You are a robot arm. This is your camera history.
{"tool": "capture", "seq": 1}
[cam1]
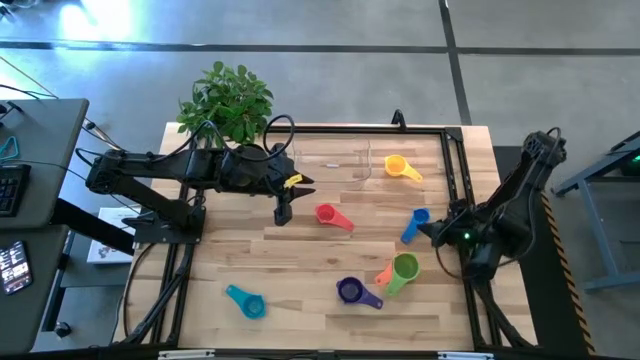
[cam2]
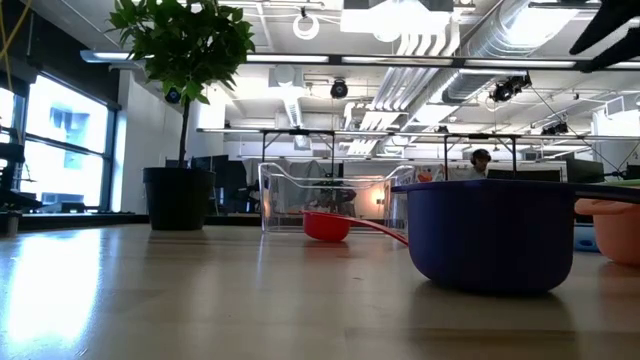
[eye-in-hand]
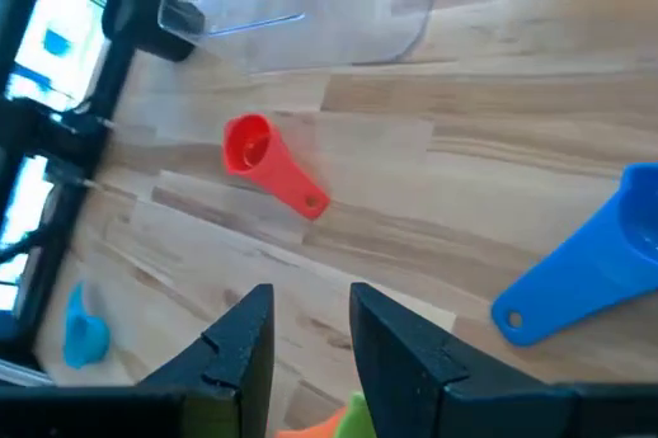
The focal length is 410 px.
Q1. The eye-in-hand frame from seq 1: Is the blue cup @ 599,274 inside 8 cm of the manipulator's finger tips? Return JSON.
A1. {"estimate": false}

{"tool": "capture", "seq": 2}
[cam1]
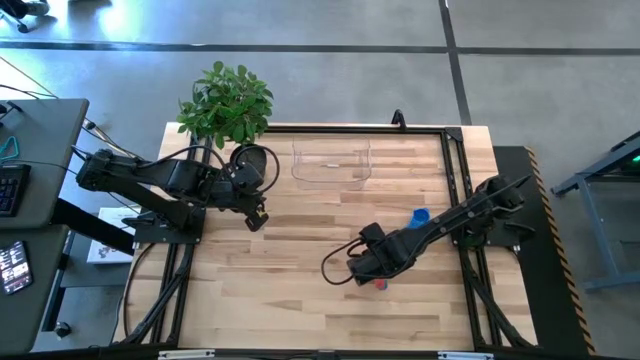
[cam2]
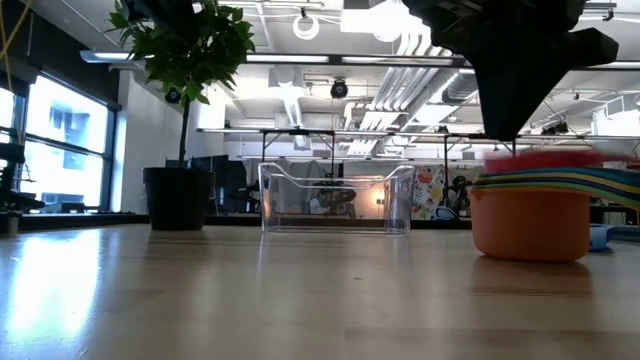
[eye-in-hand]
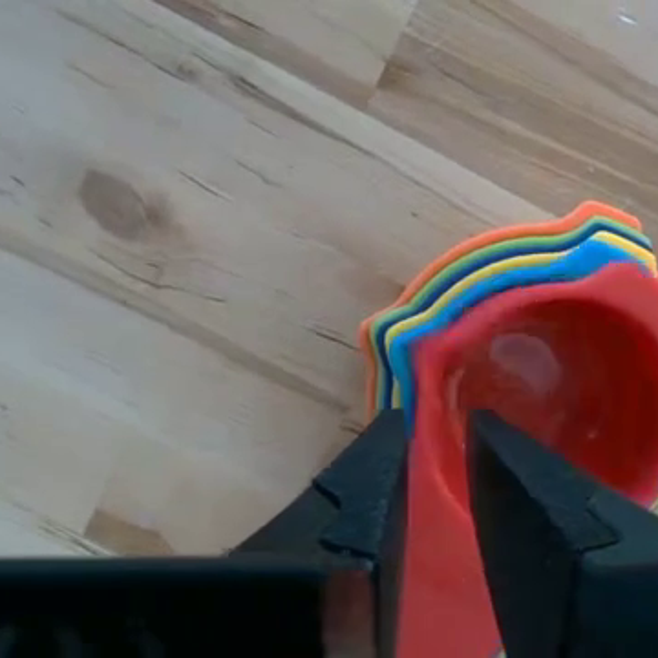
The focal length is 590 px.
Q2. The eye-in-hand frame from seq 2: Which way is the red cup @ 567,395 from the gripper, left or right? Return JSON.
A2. {"estimate": "right"}

